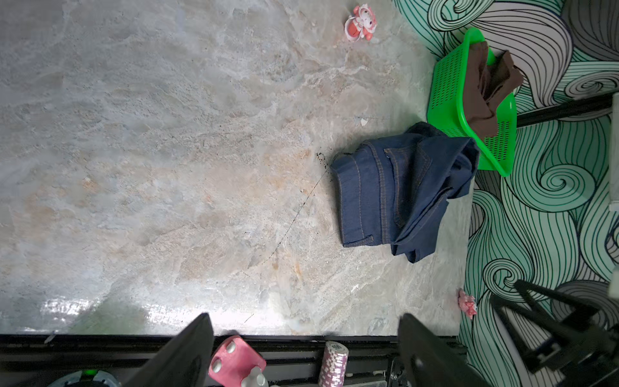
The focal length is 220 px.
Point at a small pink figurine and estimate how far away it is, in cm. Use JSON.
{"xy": [359, 26], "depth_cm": 40.5}
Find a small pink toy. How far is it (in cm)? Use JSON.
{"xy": [465, 300], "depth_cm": 64.3}
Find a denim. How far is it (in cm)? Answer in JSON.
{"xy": [400, 176], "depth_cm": 40.3}
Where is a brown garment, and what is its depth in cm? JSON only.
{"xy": [491, 84], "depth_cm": 58.7}
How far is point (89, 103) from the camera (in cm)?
22.7
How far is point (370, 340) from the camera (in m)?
0.454
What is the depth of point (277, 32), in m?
0.348
